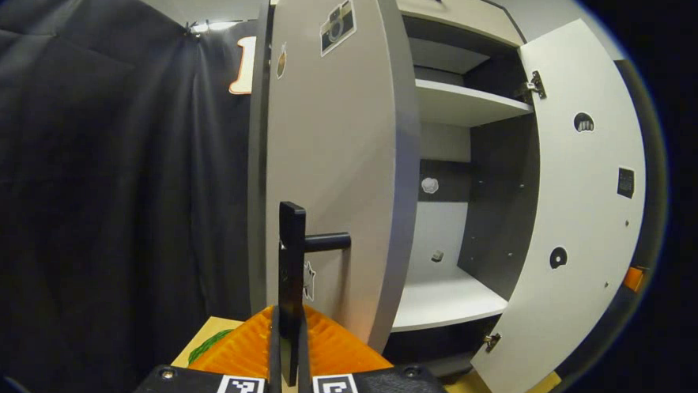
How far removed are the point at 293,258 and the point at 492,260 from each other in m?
0.55

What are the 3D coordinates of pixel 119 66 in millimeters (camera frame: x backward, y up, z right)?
(-379, 417, -585)

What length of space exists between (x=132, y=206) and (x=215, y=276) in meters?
0.46

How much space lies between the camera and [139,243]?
21.07 inches

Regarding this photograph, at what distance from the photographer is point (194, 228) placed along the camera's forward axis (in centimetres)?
78.9

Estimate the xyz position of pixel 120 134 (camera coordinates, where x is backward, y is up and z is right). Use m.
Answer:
(-0.439, 0.194, -0.581)

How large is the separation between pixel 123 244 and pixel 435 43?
94.5 cm

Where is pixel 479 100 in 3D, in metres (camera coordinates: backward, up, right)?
(-0.387, 0.191, 0.249)

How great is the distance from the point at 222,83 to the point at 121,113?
0.41 metres

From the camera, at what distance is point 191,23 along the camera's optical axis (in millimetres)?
669

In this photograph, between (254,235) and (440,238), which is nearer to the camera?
(254,235)

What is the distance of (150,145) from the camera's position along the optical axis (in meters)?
0.57

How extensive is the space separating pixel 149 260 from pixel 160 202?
8.54 inches

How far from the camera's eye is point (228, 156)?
78.3cm

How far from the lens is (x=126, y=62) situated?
399mm

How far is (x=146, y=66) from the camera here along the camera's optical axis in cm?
48.9

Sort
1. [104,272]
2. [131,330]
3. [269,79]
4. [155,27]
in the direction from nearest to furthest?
[269,79] < [104,272] < [131,330] < [155,27]

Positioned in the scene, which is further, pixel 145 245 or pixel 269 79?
pixel 145 245

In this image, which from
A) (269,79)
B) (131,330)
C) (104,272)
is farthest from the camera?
(131,330)

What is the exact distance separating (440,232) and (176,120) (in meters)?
0.93

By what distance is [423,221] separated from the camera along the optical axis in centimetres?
63.8

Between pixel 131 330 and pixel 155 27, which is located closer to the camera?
pixel 131 330

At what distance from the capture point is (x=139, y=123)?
508mm
